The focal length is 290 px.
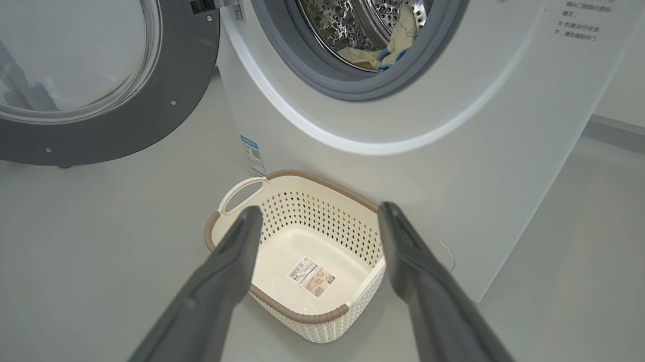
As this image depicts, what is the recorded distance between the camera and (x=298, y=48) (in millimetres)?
451

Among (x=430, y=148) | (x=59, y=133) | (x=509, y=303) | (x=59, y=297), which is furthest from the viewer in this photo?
(x=59, y=297)

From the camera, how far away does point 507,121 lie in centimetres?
27.6

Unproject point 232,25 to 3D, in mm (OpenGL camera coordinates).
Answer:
(-153, 262, -485)

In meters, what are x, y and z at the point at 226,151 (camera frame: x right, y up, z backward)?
(-0.290, 0.091, -0.882)

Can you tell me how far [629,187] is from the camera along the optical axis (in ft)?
2.133

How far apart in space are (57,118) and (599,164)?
1110mm

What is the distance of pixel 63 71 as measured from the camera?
377 mm

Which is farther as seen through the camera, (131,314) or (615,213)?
(615,213)

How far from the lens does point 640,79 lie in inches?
25.01

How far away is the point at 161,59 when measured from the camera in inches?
17.05

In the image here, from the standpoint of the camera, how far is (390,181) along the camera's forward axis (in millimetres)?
436

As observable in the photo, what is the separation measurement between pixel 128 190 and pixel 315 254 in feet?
1.857

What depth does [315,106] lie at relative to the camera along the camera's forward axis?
1.571 feet

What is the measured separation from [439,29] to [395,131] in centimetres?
14.1

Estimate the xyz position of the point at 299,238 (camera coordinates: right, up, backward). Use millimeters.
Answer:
(-48, -119, -614)

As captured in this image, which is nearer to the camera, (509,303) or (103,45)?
(103,45)

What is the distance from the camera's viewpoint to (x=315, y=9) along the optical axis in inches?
19.41

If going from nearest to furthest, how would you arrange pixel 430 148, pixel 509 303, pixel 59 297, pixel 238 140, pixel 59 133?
pixel 430 148
pixel 59 133
pixel 509 303
pixel 59 297
pixel 238 140

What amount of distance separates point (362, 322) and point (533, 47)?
17.04 inches

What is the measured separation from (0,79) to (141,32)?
0.180 m

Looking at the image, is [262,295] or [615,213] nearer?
[262,295]

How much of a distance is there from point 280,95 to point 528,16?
37.8cm
